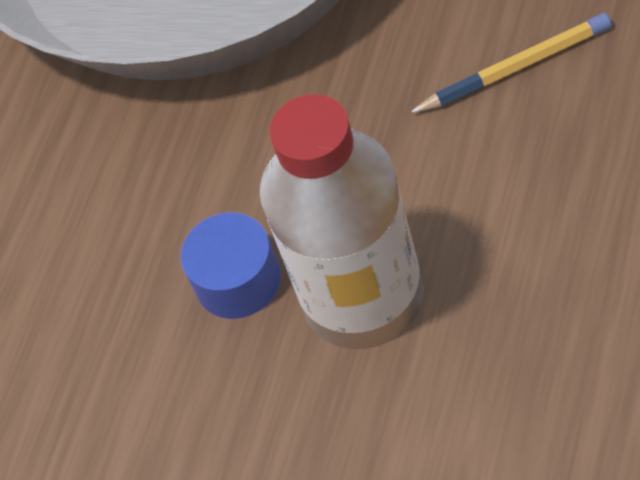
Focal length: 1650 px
The straight-line distance between the cylinder at column 231, row 265 and the spot at column 257, row 179 is 0.07m.
Measured from the camera, the pencil at column 517, row 62 is 0.76m away.
Measured point to point, the pencil at column 517, row 62 and the bottle at column 340, row 225 are 0.18m apart.
From where the picture was taken, the bottle at column 340, row 225 is about 0.63m away.
The estimated depth of the cylinder at column 231, row 265 from the camera is 0.71m.
When the spot at column 265, row 183 and the spot at column 227, row 50 are compared by distance to the camera, the closer is the spot at column 265, row 183.
The depth of the spot at column 296, row 440 is 0.69m.
